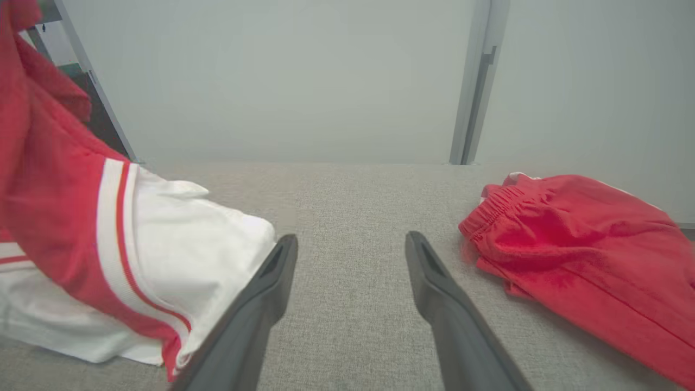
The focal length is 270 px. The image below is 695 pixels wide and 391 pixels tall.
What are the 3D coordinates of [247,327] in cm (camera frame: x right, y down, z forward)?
(-2.5, 3.3, 6.7)

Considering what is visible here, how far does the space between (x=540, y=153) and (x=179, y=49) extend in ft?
3.100

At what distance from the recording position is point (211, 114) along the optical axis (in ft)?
2.403

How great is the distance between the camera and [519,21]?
0.545m

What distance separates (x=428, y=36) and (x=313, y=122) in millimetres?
332

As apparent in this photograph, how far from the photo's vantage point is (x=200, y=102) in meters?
0.717

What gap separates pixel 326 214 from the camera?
294 millimetres

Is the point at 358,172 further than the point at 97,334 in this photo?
Yes

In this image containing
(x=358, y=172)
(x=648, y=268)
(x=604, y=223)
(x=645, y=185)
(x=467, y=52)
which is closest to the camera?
(x=648, y=268)

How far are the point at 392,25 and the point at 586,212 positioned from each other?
0.533 meters

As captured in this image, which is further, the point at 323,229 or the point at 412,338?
the point at 323,229

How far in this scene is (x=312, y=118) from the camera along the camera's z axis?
704mm

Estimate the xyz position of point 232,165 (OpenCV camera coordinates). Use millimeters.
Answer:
(-186, -48, 437)

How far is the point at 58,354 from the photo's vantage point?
0.590 feet

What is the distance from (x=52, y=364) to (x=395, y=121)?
0.677 metres

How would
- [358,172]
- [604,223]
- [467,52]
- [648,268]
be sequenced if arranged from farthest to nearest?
[467,52]
[358,172]
[604,223]
[648,268]

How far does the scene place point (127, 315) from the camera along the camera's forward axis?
0.157m

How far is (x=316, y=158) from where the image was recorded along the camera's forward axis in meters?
0.765

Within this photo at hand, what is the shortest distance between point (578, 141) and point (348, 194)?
2.221 feet

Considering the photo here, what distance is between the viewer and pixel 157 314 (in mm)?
162

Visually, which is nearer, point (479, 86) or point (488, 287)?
point (488, 287)

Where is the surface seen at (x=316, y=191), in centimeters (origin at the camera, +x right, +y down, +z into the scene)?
(-3.8, -0.4, 33.9)

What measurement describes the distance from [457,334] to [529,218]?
172 millimetres
